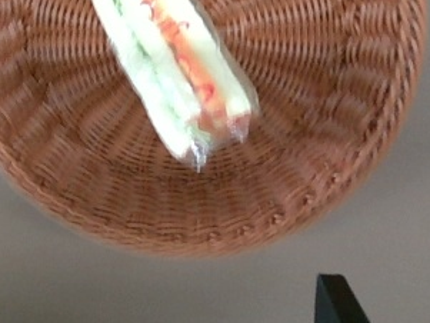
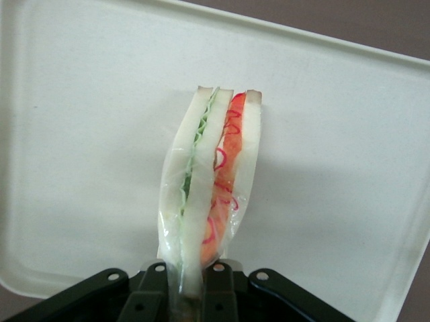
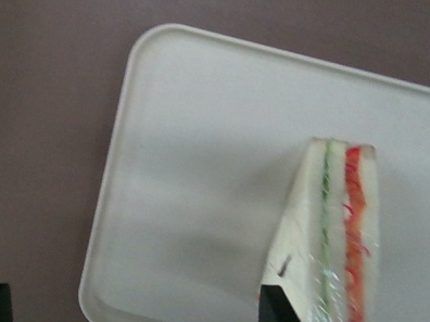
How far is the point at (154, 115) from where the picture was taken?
Approx. 32.9 cm.
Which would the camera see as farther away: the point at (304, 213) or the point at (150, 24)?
The point at (150, 24).
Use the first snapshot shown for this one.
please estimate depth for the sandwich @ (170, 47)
Approx. 29.2 cm.
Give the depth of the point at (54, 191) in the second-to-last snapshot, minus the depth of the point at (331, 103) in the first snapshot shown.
-15.9 cm.
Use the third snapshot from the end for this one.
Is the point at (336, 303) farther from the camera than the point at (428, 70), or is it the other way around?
The point at (428, 70).
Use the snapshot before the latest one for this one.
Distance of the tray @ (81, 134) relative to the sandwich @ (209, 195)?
Approx. 14.9 cm.
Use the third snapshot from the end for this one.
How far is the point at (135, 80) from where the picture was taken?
Approx. 29.6 cm.
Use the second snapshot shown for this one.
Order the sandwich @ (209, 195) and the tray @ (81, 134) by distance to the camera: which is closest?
The sandwich.
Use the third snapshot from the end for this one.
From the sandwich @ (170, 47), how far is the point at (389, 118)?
Approx. 14.9 cm.
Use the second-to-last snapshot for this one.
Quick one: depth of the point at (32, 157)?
Approx. 21.9 cm.
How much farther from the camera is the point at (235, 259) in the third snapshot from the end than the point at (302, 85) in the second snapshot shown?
23.6 cm.
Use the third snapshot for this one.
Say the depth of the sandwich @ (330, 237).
Approx. 26.2 cm.
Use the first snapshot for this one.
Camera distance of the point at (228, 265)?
Approx. 44.9 cm.
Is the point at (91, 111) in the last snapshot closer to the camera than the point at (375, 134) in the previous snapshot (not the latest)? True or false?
False.
